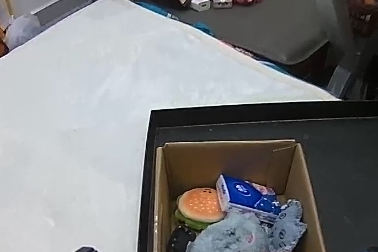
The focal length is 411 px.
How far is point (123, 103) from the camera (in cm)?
63.1
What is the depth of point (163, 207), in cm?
41.0
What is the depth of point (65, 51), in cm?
73.1
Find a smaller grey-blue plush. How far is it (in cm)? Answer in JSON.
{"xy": [287, 232], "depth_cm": 40.5}
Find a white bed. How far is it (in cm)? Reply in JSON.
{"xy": [16, 139], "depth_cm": 58.0}
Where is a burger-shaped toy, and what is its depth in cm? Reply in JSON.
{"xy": [201, 208], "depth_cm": 44.8}
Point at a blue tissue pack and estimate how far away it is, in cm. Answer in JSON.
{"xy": [248, 199], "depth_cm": 44.1}
